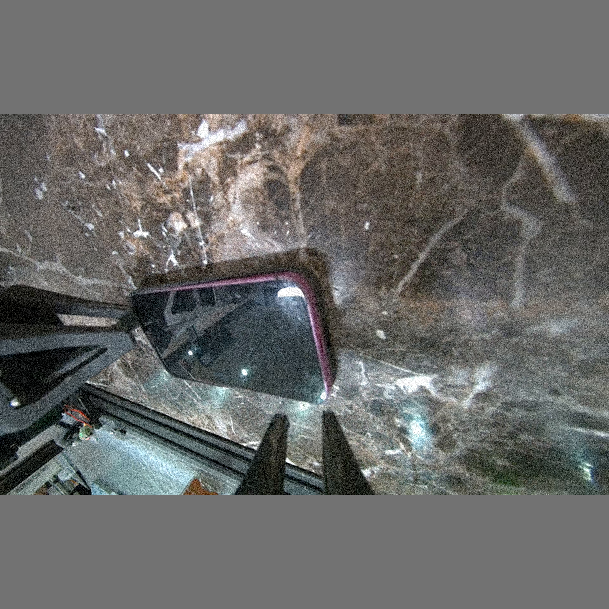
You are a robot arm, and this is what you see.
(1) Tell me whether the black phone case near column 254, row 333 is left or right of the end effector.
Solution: left
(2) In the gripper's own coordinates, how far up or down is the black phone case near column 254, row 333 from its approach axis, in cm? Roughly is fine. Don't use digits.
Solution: two centimetres up
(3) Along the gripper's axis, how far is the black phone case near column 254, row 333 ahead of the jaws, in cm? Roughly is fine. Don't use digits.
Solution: four centimetres
